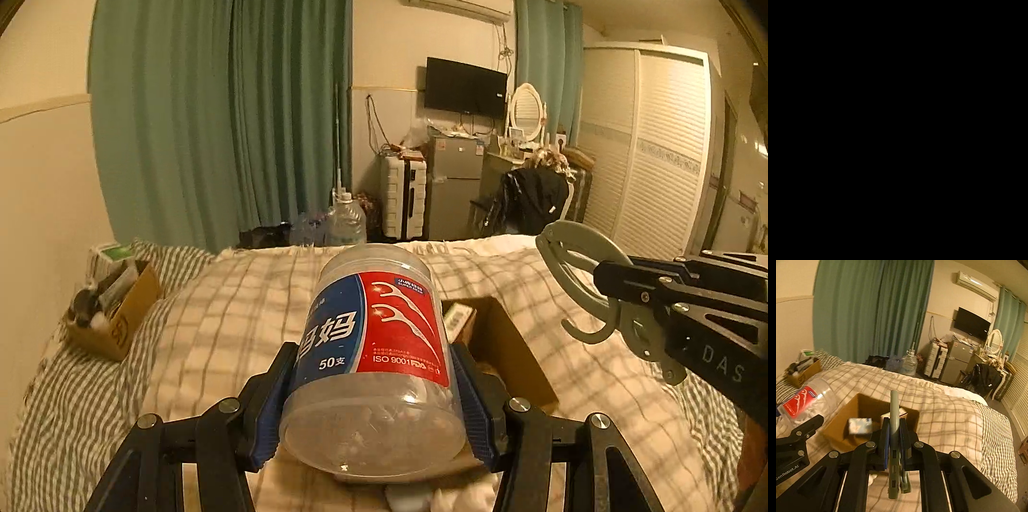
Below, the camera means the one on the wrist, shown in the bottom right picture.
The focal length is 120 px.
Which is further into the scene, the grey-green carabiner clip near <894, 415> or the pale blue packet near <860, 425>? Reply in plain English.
Depth comparison of the grey-green carabiner clip near <894, 415> and the pale blue packet near <860, 425>: the farther is the pale blue packet.
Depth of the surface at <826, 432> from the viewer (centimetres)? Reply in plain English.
In camera coordinates, the surface at <826, 432> has a depth of 24.3 centimetres.
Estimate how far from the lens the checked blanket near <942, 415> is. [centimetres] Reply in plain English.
The checked blanket near <942, 415> sits 43.5 centimetres from the camera.
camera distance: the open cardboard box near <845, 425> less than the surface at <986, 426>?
Yes
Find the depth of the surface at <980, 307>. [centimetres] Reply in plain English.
In this image, the depth of the surface at <980, 307> is roughly 156.8 centimetres.
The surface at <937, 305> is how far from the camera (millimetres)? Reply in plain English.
Looking through the camera, the surface at <937, 305> is about 1794 millimetres away.
